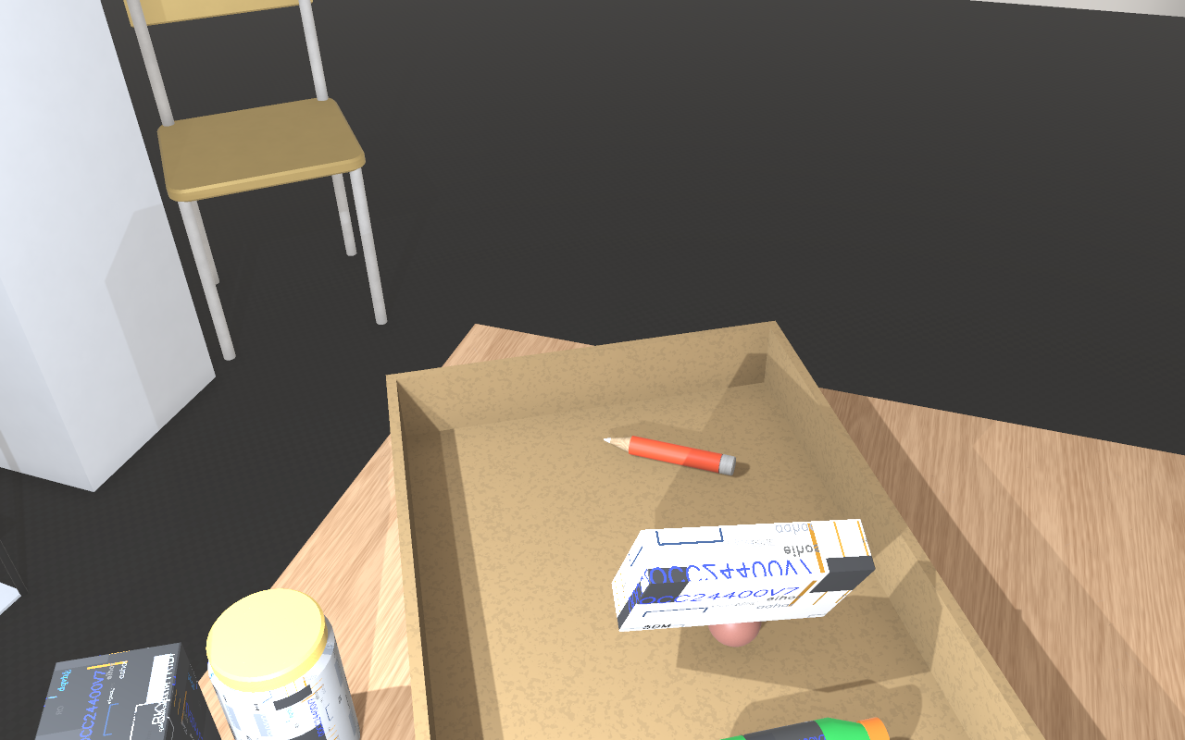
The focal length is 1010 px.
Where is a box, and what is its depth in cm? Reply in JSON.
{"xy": [739, 573], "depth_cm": 68.9}
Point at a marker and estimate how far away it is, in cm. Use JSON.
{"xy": [676, 454], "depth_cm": 96.5}
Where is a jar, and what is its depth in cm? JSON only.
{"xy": [280, 670], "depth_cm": 63.5}
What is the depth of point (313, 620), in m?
0.666
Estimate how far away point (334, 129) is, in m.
2.444
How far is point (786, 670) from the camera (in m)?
0.785
